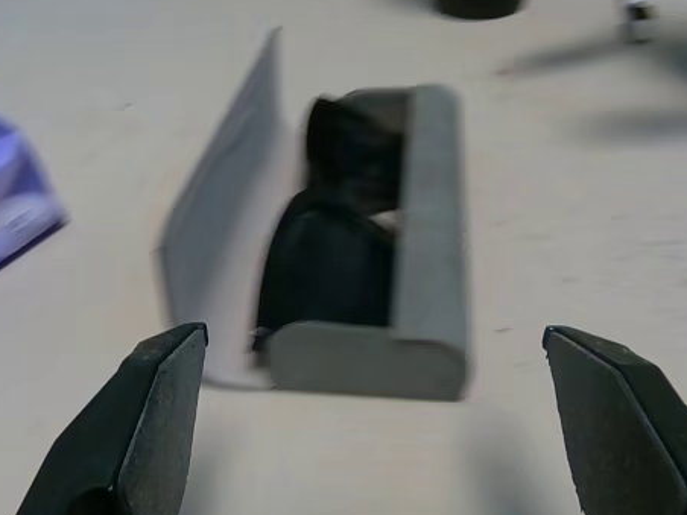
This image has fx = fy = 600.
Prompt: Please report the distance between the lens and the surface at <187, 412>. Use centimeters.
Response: 10.6 centimeters

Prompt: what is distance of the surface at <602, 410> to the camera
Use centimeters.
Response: 9.7 centimeters

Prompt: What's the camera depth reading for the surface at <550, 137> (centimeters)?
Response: 27.1 centimeters

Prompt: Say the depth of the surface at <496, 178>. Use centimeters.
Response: 25.0 centimeters

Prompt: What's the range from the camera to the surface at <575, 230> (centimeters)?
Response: 21.9 centimeters

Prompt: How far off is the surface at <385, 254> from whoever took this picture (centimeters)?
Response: 18.9 centimeters

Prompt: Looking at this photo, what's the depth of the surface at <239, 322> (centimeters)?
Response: 19.7 centimeters

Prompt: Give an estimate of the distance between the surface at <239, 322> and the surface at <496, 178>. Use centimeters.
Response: 12.3 centimeters

